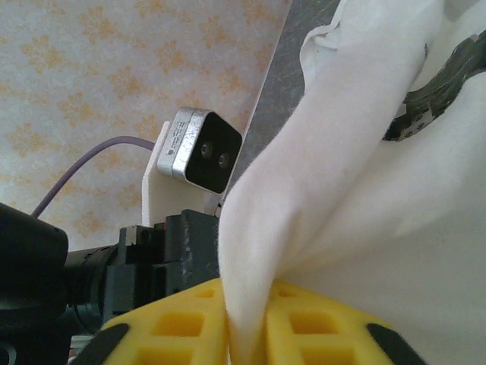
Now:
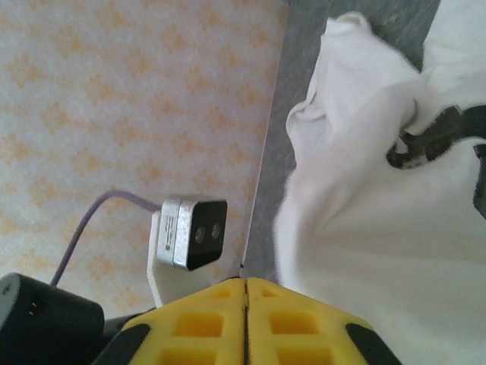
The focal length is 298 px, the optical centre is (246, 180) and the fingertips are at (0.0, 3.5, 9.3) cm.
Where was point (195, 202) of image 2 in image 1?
[209, 111]
